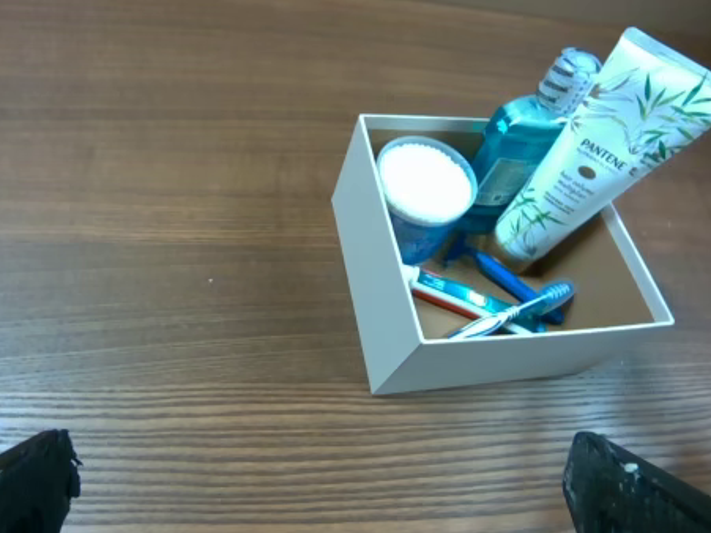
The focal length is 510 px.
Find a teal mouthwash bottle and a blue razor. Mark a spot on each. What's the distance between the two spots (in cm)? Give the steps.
Teal mouthwash bottle: at (522, 130), depth ≈ 36.8 cm
Blue razor: at (495, 272), depth ≈ 43.9 cm
Difference across the image ≈ 10.2 cm
Depth difference = 43.9 − 36.8 = 7.1 cm
Distance = √(difference across the image² + depth difference²) = √(10.2² + 7.1²) = 12.4 cm
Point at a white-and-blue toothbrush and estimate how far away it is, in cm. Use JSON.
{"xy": [554, 295], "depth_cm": 41.3}
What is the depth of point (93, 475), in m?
0.320
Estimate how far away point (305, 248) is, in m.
0.434
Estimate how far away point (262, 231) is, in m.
0.435
